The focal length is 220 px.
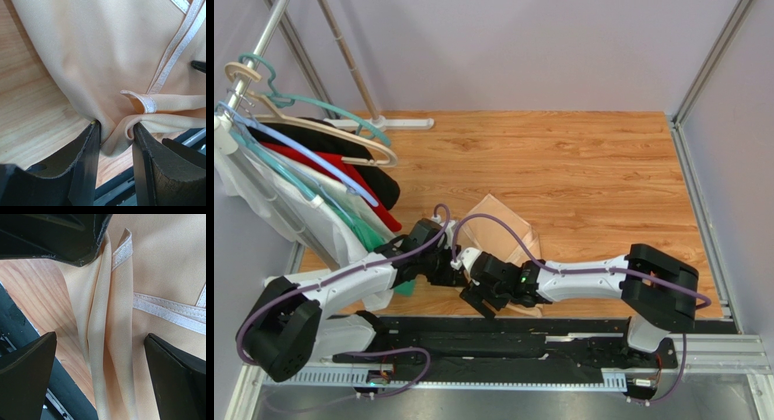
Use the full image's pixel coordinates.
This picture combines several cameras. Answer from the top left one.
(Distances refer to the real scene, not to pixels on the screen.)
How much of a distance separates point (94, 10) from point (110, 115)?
0.230 feet

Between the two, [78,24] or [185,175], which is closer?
[185,175]

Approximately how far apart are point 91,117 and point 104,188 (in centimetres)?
9.9

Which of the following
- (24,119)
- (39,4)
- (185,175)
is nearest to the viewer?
(185,175)

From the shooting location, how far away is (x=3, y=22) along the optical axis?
0.114 metres

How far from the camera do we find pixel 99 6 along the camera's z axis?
130mm

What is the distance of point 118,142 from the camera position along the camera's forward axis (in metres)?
0.160

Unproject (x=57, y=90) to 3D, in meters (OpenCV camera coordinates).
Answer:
(-0.029, -0.008, 0.144)

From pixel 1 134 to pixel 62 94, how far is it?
1.75 inches

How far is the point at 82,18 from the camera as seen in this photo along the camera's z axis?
130 mm

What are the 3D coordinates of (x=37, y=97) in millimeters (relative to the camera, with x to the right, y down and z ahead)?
(-41, -3, 140)

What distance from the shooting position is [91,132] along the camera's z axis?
11.6cm

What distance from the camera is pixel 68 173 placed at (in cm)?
6.4

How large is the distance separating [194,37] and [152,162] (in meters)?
0.132

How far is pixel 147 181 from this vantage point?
0.073 metres

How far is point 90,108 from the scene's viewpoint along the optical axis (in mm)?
145

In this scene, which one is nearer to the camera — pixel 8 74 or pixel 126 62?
pixel 8 74
